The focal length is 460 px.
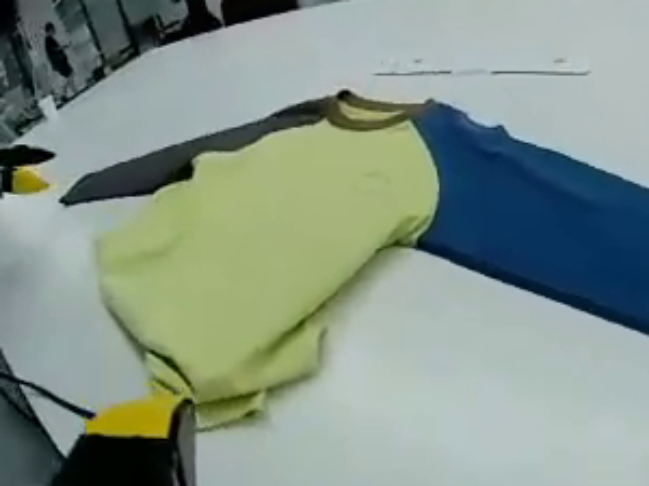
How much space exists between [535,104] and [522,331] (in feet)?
0.903

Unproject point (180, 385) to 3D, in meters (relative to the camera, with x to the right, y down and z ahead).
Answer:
(-0.086, 0.083, 0.249)

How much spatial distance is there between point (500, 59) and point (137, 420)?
55.9 cm

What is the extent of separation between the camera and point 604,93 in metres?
0.373

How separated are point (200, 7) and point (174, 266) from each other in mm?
3251

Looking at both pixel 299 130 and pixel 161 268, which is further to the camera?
pixel 299 130

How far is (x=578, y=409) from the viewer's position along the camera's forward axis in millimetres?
176

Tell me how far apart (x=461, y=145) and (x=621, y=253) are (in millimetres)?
178

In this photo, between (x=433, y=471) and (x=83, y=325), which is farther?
(x=83, y=325)

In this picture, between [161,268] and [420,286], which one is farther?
[161,268]

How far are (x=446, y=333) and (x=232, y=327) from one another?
0.126 metres

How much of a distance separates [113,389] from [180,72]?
98.4cm

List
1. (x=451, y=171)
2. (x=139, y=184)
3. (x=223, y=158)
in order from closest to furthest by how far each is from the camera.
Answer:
(x=451, y=171), (x=223, y=158), (x=139, y=184)

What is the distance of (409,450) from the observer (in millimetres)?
195

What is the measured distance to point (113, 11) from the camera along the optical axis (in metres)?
4.797

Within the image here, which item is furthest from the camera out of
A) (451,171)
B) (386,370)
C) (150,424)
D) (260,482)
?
(451,171)

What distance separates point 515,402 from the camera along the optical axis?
0.631 feet

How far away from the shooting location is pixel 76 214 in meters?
0.562

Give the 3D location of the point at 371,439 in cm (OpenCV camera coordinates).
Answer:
(1.9, 9.6, 20.7)

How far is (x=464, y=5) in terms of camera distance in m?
0.793

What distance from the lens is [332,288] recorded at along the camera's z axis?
0.909 ft

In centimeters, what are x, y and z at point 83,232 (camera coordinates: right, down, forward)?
(-30.1, -0.5, 51.0)

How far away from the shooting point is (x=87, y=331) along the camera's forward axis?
13.85 inches
